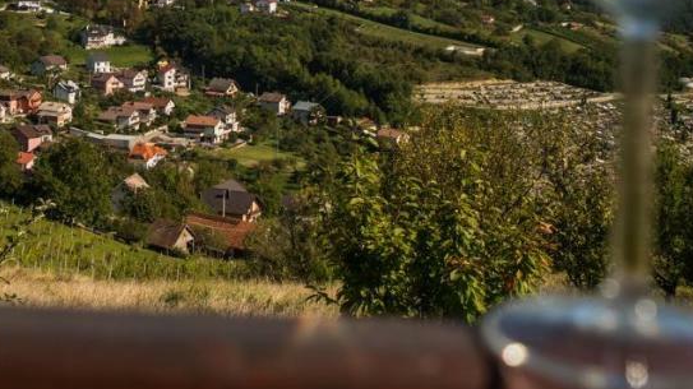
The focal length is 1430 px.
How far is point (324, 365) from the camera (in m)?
0.33
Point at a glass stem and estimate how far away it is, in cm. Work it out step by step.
Position in the image: (634, 160)
Edges: (632, 297), (638, 19)
Apparent size = sqrt((638 - 632)^2 + (297 - 19)^2) = 278 px
Physical size ≈ 6.5 cm
Distance from the camera = focal length * physical size / apparent size = 1430 * 6.5 / 278 = 33.4 cm
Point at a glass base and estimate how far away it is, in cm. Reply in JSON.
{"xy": [631, 346], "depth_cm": 34.1}
